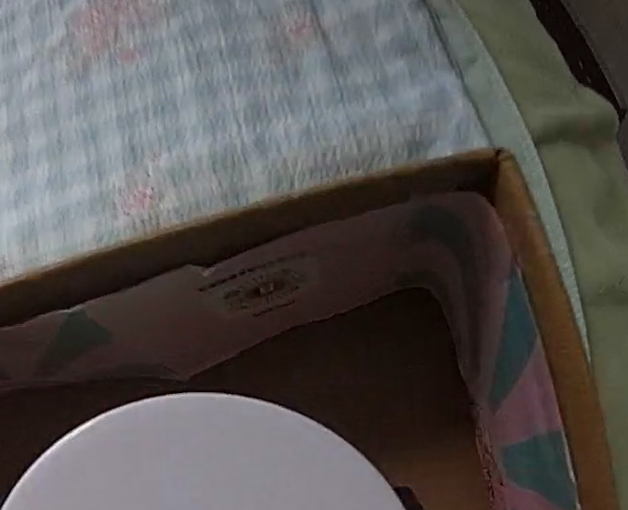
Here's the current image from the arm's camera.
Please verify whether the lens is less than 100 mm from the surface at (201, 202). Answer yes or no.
no
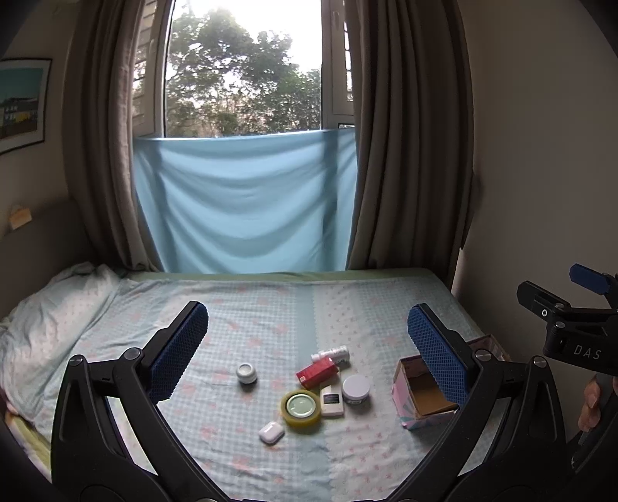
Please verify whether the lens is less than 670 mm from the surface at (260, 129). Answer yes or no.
no
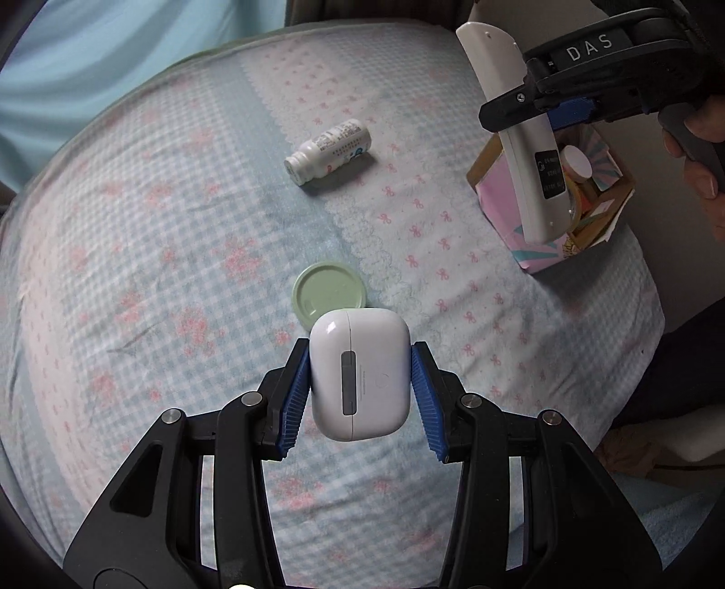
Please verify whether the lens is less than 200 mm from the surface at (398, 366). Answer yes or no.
yes
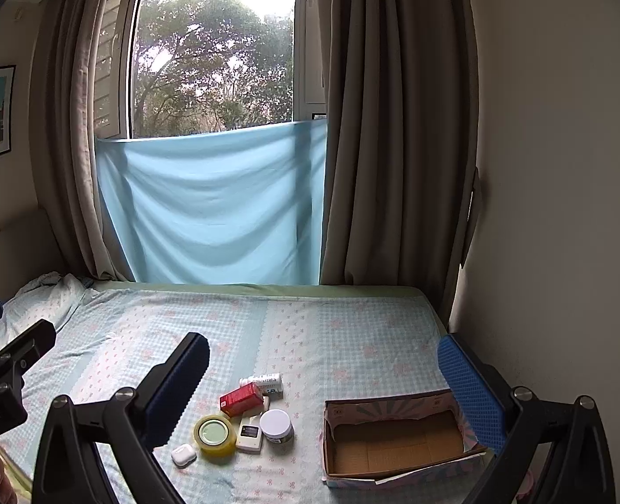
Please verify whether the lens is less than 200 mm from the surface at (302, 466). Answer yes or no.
no
